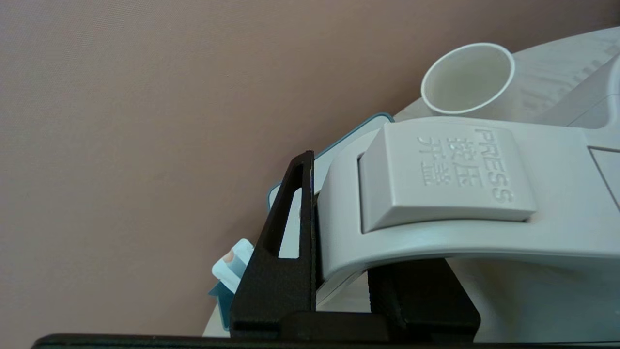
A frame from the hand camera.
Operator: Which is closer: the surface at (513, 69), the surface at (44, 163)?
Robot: the surface at (513, 69)
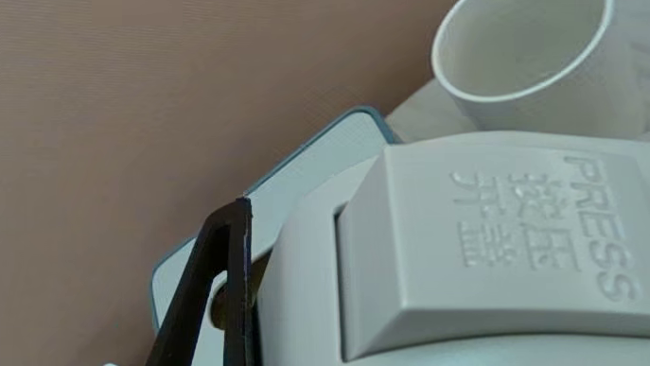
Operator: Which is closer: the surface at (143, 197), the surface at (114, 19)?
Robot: the surface at (114, 19)
